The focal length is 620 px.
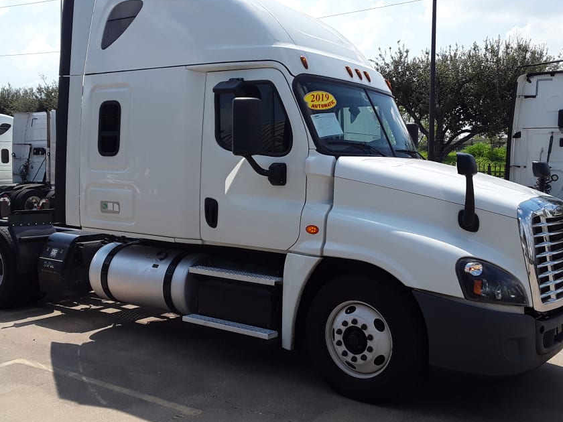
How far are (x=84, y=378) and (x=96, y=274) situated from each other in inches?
59.6

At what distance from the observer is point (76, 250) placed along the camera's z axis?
7088mm

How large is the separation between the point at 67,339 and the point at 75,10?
348 cm

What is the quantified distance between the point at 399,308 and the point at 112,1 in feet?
13.9

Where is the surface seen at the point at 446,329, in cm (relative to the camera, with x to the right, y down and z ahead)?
(115, 82, 437)

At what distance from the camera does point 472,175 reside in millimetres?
4484

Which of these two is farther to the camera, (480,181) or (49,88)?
(49,88)

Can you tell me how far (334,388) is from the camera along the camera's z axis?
498cm

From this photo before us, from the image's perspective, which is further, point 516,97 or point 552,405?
point 516,97

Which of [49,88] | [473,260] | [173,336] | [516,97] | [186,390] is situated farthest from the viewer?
[49,88]

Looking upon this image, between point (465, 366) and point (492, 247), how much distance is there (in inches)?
33.7

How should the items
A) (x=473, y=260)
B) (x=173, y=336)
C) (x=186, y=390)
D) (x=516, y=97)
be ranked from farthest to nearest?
1. (x=516, y=97)
2. (x=173, y=336)
3. (x=186, y=390)
4. (x=473, y=260)

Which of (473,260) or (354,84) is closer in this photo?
(473,260)

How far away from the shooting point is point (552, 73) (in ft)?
38.7

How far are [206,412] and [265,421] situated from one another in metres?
0.45

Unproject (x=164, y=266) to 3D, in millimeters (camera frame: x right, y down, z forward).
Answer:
(-1139, 543, 6093)

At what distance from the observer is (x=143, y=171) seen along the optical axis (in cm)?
605

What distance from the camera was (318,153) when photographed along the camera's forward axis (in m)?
4.99

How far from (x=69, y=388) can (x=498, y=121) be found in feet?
83.8

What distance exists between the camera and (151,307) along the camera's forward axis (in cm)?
622

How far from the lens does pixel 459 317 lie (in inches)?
170

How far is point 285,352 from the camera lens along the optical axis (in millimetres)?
6195

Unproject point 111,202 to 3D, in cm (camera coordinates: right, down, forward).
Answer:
(-173, -9, 635)
